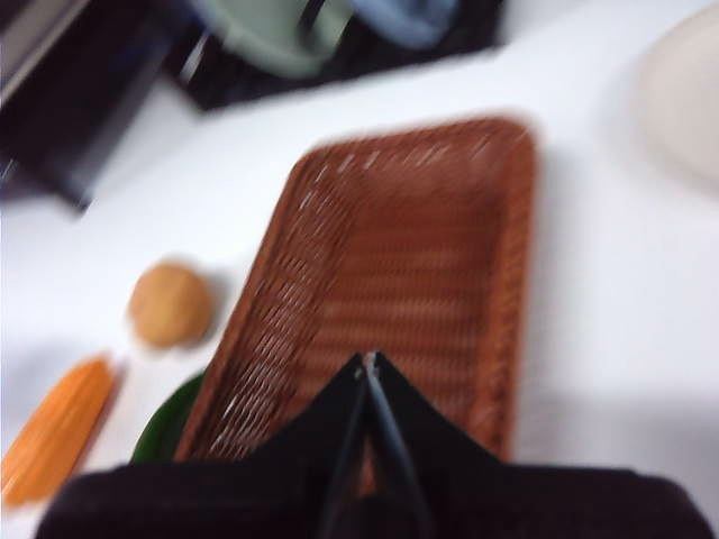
If image x increased to the left instead, would the x of the orange corn minus the x of the tan potato be positive or negative?
A. positive
B. negative

A.

From the camera's perspective, should a hand pushing the tan potato sideways away from the gripper start on its left or right side?
A. left
B. right

B.

Relative to the orange corn, is a rightward gripper move in the camera view a move away from or toward it?
A. toward
B. away from

B.

